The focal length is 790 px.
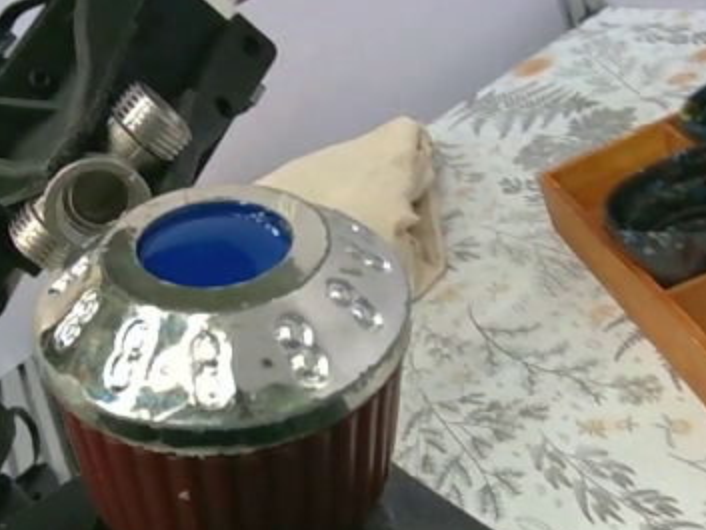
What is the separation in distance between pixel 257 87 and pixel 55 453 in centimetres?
45.9

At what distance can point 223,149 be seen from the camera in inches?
31.82

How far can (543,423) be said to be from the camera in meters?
0.454

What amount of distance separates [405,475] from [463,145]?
69.0 cm

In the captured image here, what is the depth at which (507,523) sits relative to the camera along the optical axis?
0.409m

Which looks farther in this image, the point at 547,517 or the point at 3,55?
the point at 547,517

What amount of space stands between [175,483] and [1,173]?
163 mm

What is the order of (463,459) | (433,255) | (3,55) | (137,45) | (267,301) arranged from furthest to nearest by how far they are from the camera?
(433,255)
(463,459)
(3,55)
(137,45)
(267,301)

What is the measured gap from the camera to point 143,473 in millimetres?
68

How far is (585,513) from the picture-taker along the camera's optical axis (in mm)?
397

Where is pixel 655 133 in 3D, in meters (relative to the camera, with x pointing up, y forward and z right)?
(0.089, 0.574, 0.204)

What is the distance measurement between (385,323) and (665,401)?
0.403 meters

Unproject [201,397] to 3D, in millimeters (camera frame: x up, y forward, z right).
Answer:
(-11, 64, -13)

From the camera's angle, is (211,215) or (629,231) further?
(629,231)

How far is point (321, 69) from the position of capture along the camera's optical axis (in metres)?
0.832

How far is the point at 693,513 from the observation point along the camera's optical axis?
14.83 inches

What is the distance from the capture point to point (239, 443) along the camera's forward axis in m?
0.065

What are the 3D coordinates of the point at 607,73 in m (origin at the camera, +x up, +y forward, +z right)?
(0.176, 0.774, 0.231)

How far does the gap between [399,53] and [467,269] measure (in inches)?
13.84

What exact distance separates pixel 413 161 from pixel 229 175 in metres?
0.238

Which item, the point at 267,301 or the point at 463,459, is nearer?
the point at 267,301

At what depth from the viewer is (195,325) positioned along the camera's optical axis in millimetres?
67

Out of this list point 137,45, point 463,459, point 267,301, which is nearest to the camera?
point 267,301
